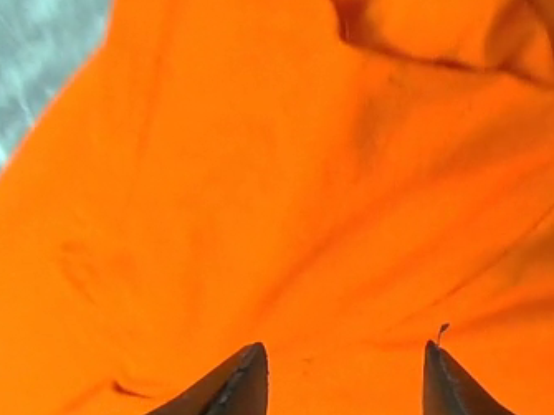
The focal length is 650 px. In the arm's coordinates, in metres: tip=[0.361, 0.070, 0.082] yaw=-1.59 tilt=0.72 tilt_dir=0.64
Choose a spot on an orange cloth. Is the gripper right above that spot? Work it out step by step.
Orange cloth: at (369, 119)
Spot straight below the gripper: (436, 292)
Offset right in the picture ≈ -0.017 m
Offset up in the picture ≈ 0.051 m
Picture right, in the arm's axes = (cos(yaw), sin(yaw)) = (cos(-1.59), sin(-1.59)) = (-0.019, -1.000)
Picture up, in the arm's axes = (-sin(yaw), cos(yaw)) = (1.000, -0.019)
Move = offset right * picture right + offset up * picture up = -0.017 * (-0.019, -1.000) + 0.051 * (1.000, -0.019) = (0.051, 0.016) m
Goal = tip + move = (0.361, 0.070) + (0.051, 0.016) = (0.412, 0.086) m
Length of the move = sqrt(0.051^2 + 0.016^2) = 0.053 m
Lined up (within 0.02 m)? 0.053 >= 0.02, so no
